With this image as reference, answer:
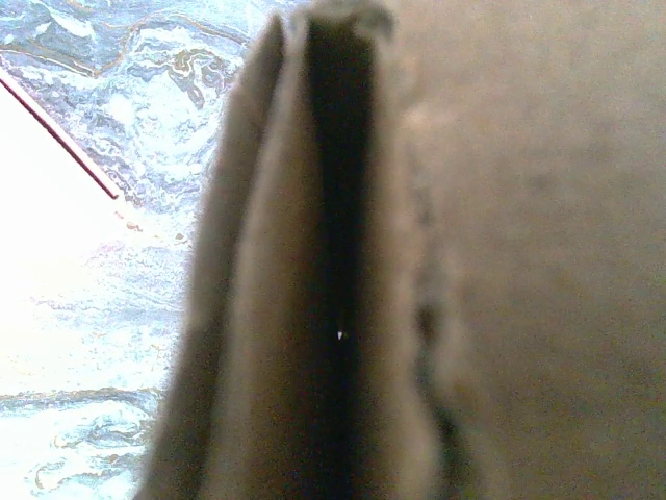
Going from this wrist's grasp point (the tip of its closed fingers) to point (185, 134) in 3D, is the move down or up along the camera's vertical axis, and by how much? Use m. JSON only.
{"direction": "up", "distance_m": 0.126}

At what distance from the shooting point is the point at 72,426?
282mm

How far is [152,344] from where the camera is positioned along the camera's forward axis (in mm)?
302

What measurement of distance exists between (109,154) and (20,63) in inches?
3.37

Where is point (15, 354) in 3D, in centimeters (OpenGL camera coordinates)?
(-22.1, -7.1, -27.6)

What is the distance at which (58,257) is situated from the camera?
0.943 ft

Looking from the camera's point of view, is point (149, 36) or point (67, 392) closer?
point (67, 392)

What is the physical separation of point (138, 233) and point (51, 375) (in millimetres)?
114

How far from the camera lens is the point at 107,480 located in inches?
11.27

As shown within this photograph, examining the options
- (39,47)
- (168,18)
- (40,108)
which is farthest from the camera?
(168,18)

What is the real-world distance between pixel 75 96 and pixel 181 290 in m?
0.163

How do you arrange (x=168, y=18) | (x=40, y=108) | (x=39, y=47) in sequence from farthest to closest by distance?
1. (x=168, y=18)
2. (x=39, y=47)
3. (x=40, y=108)

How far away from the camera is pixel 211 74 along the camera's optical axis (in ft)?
1.083

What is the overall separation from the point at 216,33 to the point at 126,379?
280mm

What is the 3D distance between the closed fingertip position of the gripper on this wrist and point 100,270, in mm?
268

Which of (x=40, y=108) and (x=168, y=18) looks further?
(x=168, y=18)

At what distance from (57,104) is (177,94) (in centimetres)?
8.4

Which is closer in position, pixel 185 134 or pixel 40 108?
pixel 40 108

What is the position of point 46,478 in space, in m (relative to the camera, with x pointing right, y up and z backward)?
(-0.199, -0.155, -0.276)

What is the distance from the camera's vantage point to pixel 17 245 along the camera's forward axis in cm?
27.5

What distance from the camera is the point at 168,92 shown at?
0.319m

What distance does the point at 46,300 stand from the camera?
0.930 ft

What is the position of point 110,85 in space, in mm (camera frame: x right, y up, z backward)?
(-172, 125, -306)

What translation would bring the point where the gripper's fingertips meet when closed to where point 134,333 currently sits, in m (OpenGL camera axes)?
(-0.151, -0.026, -0.206)

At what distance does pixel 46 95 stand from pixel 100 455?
26.2 centimetres

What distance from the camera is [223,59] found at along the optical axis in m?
0.334
